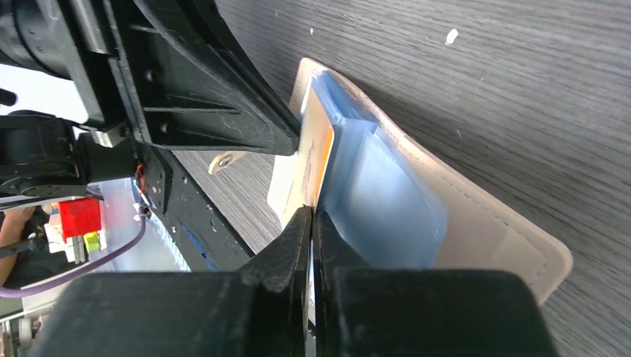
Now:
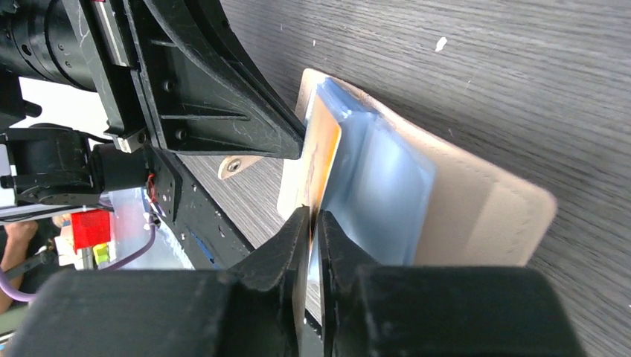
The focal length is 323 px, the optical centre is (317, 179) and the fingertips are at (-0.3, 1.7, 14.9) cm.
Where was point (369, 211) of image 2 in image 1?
[362, 215]
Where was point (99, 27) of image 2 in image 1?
[71, 10]
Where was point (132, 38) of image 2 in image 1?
[108, 22]
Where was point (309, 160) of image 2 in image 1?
[305, 156]
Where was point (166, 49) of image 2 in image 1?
[148, 35]
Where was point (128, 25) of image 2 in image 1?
[103, 8]
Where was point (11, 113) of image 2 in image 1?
out of view
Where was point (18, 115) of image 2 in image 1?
out of view
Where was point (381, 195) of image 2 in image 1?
[376, 204]
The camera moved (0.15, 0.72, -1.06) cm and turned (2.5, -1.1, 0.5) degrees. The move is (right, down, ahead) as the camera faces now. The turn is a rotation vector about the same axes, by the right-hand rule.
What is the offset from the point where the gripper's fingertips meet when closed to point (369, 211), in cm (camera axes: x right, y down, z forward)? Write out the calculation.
Match in image 1: (362, 215)
Lens distortion: small
With the camera's turn undone = (362, 215) rotated by (-2.5, 1.1, -0.5) degrees = (369, 229)
Parallax in y = 229 - 211 = 18 px
Pixels from centre = 229 - 179 = 50 px
Depth = (focal length · move down - pixels from centre · move ahead) / parallax = (323 · 0.72 - 50 · (-1.06)) / 18 = (232.56 - (-53)) / 18 = 285.56 / 18 = 15.9 cm
Right of the camera = (x - centre x) · depth / focal length = (369 - 317) · 15.9 / 323 = 2.6 cm
Down from the camera = (y - centre y) · depth / focal length = (211 - 179) · 15.9 / 323 = 1.6 cm
Offset = (right, down, depth) - fingertips = (2.6, 1.6, 15.9) - (-0.3, 1.7, 14.9) = (2.9, -0.1, 1.0) cm
Is that point where the fingertips would close? maybe
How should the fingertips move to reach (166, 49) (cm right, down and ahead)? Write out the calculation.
Match in image 1: (148, 35)
Lens distortion: small
With the camera's turn undone = (148, 35) rotated by (-2.5, 1.1, -0.5) degrees = (158, 54)
Parallax in x = 158 - 166 = -8 px, too small to triangulate
Estimated depth ≈ 16.1 cm
Right of the camera = (x - centre x) · depth / focal length = (166 - 317) · 16.1 / 323 = -7.5 cm
Down from the camera = (y - centre y) · depth / focal length = (49 - 179) · 16.1 / 323 = -6.5 cm
Offset = (right, down, depth) - fingertips = (-7.5, -6.5, 16.1) - (-0.3, 1.7, 14.9) = (-7.2, -8.2, 1.2) cm
Is that point where the fingertips would close? no
